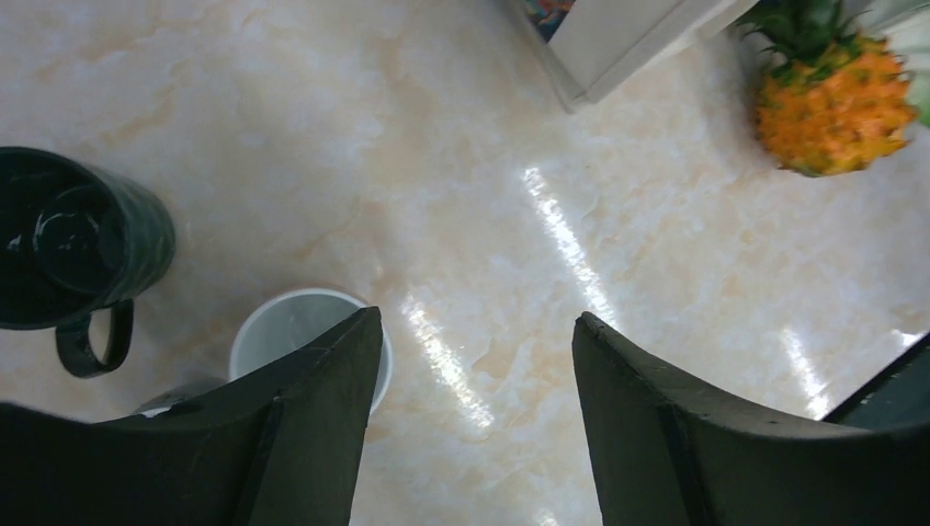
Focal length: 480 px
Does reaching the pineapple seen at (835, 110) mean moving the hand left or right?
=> right
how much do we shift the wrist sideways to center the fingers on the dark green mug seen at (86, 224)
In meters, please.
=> left 0.250
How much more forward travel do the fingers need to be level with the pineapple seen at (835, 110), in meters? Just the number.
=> 0.231
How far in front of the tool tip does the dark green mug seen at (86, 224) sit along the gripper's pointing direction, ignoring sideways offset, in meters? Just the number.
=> 0.133
